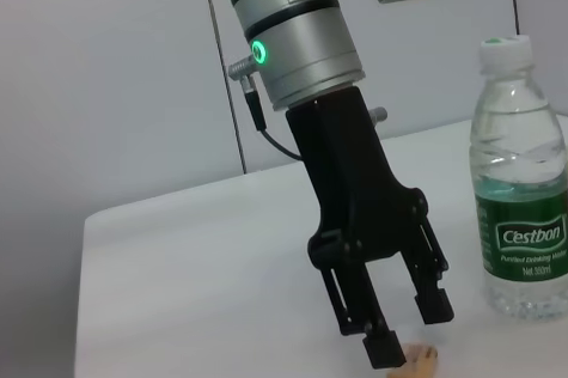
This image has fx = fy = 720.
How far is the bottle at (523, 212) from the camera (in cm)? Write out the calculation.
Physical size: about 17.9 cm
Edges: (505, 38), (535, 319)
Apparent size = sqrt((535 - 505)^2 + (319 - 38)^2) = 283 px
Depth = focal length * physical size / apparent size = 720 * 17.9 / 283 = 45.5 cm
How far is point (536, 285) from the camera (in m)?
0.457
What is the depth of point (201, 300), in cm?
57.1
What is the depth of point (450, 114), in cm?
98.8
